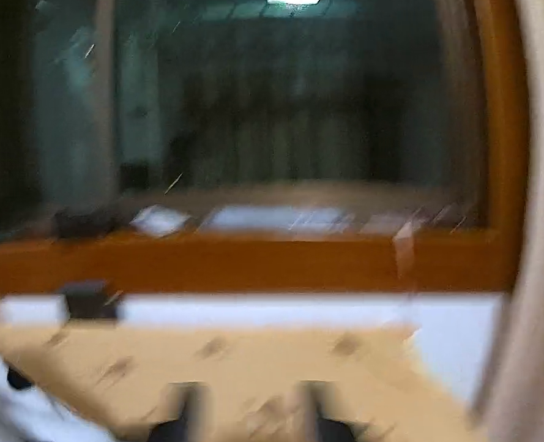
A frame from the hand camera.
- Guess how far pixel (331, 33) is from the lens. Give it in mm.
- 689 millimeters.
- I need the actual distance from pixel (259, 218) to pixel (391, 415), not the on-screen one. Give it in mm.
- 397 millimeters.
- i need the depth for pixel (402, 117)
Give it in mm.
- 705 millimeters.
